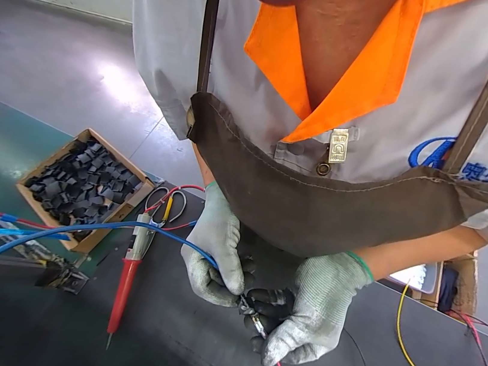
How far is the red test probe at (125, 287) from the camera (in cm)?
50.0
